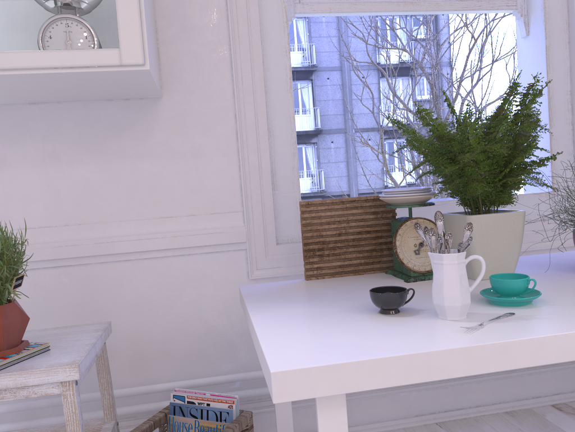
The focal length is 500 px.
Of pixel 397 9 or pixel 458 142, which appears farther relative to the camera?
pixel 397 9

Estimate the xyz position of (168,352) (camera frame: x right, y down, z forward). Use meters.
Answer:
(-0.42, 0.47, 1.73)

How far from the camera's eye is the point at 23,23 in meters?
1.25

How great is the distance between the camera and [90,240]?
1656 mm

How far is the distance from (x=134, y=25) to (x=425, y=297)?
100cm

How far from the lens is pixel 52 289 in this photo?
1.66 metres

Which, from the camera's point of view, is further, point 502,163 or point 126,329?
point 126,329

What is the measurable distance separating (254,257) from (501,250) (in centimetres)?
82

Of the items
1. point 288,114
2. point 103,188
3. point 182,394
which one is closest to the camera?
point 182,394

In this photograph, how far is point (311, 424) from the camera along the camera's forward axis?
5.90ft

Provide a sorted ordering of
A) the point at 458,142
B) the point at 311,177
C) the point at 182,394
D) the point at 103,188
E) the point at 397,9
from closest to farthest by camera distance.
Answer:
the point at 458,142 → the point at 182,394 → the point at 103,188 → the point at 397,9 → the point at 311,177

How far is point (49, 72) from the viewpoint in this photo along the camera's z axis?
1275 millimetres

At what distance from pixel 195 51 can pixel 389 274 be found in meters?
0.99

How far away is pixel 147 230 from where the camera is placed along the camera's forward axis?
1.70 metres

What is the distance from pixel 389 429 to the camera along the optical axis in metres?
1.80

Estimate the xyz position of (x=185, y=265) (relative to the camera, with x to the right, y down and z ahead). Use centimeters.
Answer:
(-36, 17, 173)

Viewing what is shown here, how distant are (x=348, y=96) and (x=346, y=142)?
481 millimetres

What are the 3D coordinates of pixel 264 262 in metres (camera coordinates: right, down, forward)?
(-0.08, 0.17, 1.77)

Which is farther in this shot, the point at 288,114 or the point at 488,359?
the point at 288,114

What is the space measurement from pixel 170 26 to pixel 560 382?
1.98 meters

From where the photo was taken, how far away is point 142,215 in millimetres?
1701

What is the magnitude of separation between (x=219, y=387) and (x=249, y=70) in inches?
44.2

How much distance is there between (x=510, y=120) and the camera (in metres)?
1.18
